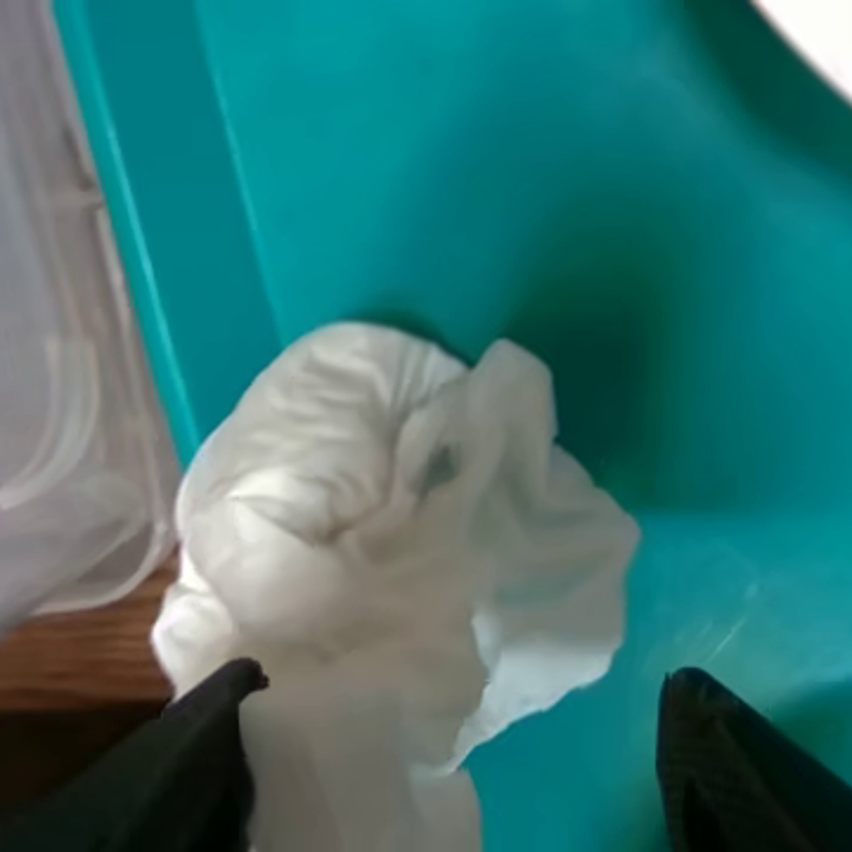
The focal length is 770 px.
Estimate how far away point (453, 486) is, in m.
0.107
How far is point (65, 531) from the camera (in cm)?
14.8
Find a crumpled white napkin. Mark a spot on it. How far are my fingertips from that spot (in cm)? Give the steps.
Where the fingertips would meet: at (461, 700), depth ≈ 9.5 cm
Crumpled white napkin: at (398, 545), depth ≈ 10.5 cm
Ahead = object depth - fingertip depth = 10.5 - 9.5 = 1.0 cm
Right of the fingertips ≈ -0.9 cm
Down from the fingertips ≈ -1.8 cm
Total distance = √(ahead² + right² + down²) = √(1.0² + (-0.9)² + (-1.8)²) = 2.2 cm
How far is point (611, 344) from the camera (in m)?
0.118
